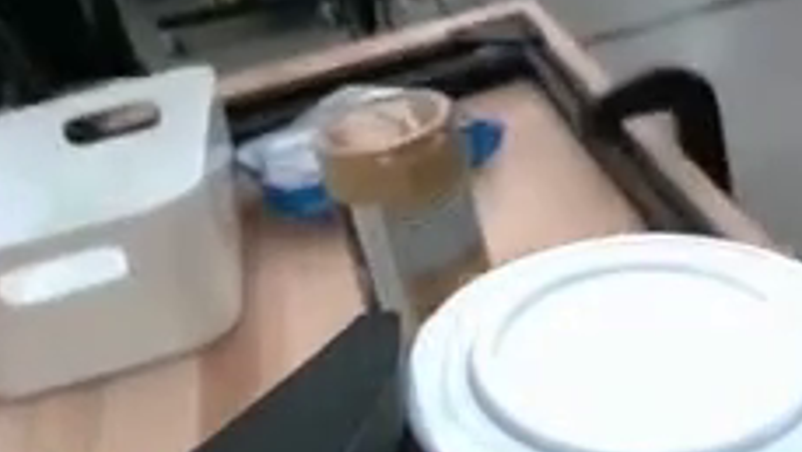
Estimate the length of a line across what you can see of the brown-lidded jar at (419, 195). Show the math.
Physical span ≈ 5.5 cm
Edges: (348, 224), (475, 174)
Span in pixels = √((475 − 348)² + (224 − 174)²) = 136 px
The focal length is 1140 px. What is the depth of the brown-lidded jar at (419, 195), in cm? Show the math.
Depth = focal length × physical span ÷ span in pixels = 1140 × 5.5 ÷ 136 = 46.1 cm
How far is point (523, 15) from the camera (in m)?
0.829
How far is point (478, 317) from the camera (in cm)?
10.6
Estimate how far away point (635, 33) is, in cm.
316.9
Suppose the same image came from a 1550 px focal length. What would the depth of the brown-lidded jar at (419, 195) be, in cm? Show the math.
Depth = focal length × physical span ÷ span in pixels = 1550 × 5.5 ÷ 136 = 62.7 cm
